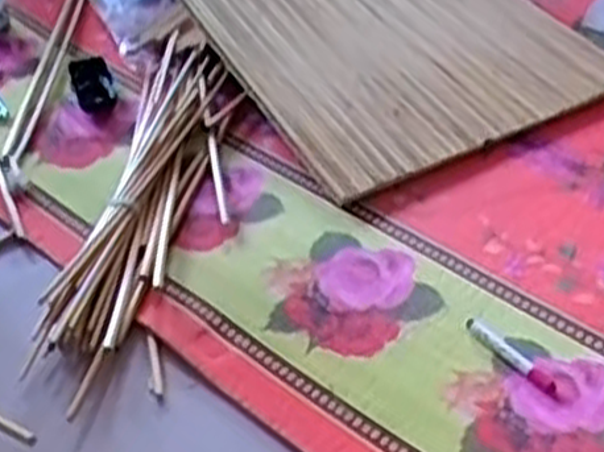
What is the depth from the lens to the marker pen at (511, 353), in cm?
96.2
